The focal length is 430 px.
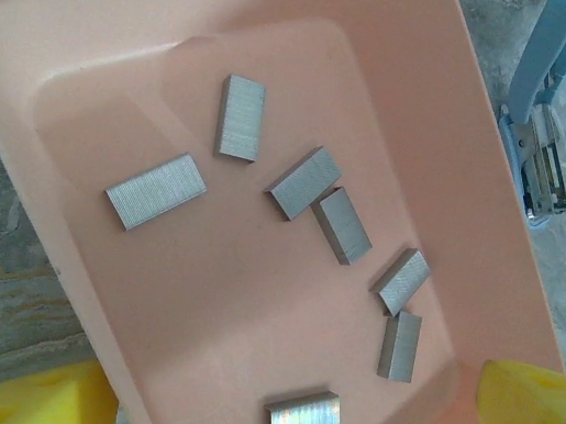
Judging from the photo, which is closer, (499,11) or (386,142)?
(386,142)

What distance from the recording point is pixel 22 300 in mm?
110

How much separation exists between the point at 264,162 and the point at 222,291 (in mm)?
44

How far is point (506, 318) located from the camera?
0.158 metres

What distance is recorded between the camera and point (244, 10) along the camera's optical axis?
0.456 ft

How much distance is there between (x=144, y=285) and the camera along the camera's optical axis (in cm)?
12.2

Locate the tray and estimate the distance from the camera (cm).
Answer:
(442,167), 15.6 cm

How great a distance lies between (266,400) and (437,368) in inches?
3.14

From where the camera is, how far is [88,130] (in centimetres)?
11.8

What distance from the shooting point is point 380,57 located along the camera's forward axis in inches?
6.19

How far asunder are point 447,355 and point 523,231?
0.220ft

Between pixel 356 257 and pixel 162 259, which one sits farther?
pixel 356 257

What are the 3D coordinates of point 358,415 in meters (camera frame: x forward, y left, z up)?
(0.155, -0.028, -0.075)

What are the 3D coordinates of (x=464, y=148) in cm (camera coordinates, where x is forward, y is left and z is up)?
(14.7, -6.2, 2.2)

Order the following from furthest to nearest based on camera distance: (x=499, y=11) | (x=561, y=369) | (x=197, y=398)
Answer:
1. (x=499, y=11)
2. (x=561, y=369)
3. (x=197, y=398)

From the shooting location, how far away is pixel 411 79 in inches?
5.98

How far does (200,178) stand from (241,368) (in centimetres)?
6.1

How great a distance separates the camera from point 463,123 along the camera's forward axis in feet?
0.473
